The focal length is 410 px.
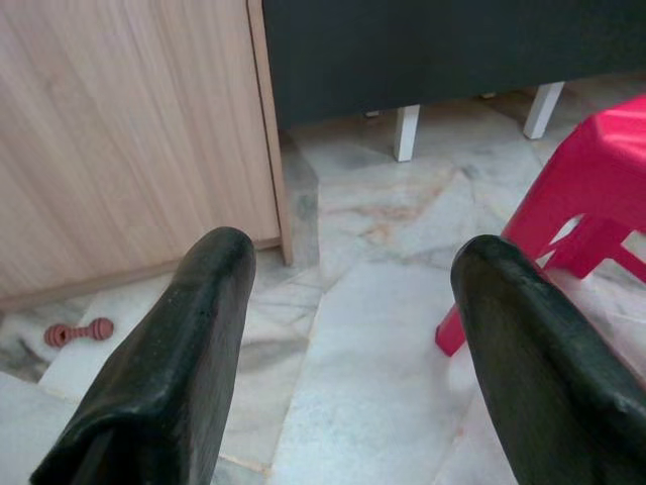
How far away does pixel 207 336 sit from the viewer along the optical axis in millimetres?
64

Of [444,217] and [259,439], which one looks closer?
[259,439]

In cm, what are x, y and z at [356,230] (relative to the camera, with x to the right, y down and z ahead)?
(7.0, -2.9, 92.6)

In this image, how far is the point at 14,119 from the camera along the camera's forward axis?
1.650 feet

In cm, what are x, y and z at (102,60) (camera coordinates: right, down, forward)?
(-26.8, -22.0, 48.3)

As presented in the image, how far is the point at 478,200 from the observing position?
3.259ft

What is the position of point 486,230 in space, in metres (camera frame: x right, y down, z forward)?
(0.364, -0.029, 0.924)

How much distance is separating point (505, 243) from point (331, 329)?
686 mm

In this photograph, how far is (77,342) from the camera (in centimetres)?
74.0

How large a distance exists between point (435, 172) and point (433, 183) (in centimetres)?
4.7

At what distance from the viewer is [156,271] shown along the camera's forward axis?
776 millimetres

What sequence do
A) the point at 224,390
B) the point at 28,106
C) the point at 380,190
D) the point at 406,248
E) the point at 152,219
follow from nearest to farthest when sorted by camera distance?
1. the point at 224,390
2. the point at 28,106
3. the point at 152,219
4. the point at 406,248
5. the point at 380,190

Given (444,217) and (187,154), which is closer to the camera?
(187,154)

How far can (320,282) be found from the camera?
830mm

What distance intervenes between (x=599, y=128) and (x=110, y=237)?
27.36 inches

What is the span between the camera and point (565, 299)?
7.1 centimetres

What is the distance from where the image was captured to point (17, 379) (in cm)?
69.6

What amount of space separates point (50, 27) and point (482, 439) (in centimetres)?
78.8

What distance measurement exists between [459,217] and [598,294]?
317 mm

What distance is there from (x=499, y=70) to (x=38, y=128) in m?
0.847

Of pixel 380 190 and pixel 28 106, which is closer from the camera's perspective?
pixel 28 106

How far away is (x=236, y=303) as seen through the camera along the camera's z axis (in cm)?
8.8

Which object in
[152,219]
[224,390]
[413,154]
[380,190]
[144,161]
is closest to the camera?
[224,390]
